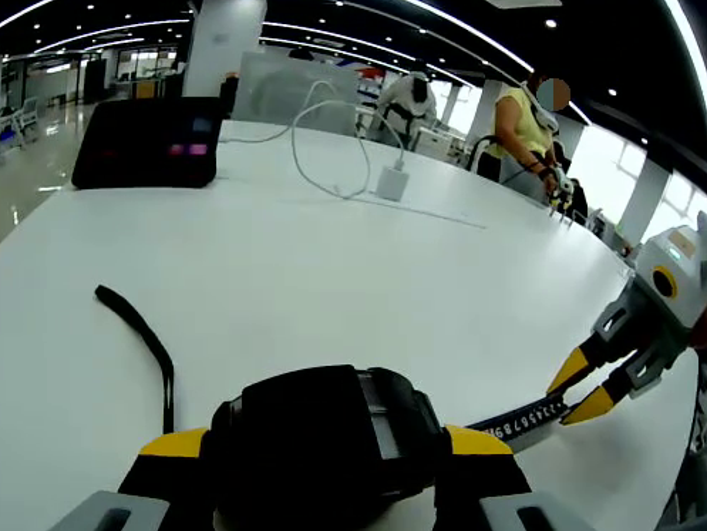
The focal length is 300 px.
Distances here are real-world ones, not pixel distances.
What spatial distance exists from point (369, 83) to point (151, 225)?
657.7 centimetres

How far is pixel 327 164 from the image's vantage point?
63.0cm

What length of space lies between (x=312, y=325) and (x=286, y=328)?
0.021m

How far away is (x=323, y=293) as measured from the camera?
26.3cm

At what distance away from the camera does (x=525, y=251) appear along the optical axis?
557 millimetres

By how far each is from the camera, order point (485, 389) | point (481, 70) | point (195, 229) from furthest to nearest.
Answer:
point (481, 70), point (195, 229), point (485, 389)

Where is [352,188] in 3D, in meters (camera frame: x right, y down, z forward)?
(-0.002, -0.137, 0.527)

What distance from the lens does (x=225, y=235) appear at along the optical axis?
0.299 m

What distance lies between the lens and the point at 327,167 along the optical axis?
607 millimetres

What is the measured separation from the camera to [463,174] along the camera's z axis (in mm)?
1089

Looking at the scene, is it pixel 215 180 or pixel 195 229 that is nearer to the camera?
pixel 195 229

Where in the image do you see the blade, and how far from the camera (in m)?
(527, 414), 0.174 m

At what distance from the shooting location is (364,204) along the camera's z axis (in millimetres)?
475

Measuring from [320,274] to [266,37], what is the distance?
22.343ft

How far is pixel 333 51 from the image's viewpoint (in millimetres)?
5347

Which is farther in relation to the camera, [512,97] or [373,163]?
[512,97]

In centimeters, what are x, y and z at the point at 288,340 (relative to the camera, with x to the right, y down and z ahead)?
(-4.7, 5.4, 20.9)

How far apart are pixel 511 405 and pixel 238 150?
649 mm
